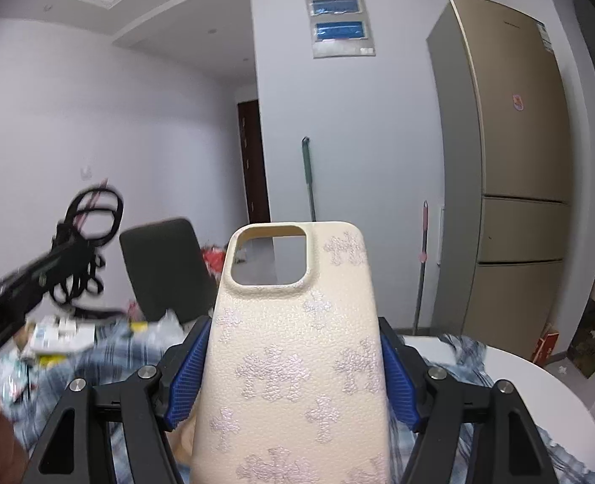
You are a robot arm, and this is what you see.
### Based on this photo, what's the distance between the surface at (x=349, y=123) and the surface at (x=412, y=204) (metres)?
0.52 meters

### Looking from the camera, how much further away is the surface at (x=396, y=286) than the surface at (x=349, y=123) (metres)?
Approximately 0.19 meters.

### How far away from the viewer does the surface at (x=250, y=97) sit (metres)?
3.72 meters or so.

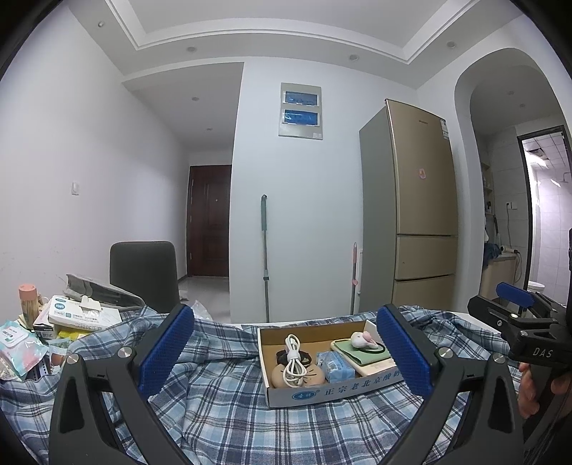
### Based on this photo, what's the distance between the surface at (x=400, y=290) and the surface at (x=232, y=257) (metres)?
1.08 meters

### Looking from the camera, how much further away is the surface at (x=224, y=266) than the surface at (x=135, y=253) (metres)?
Approximately 3.18 meters.

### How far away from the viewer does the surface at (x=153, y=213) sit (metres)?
2.57 meters or so.

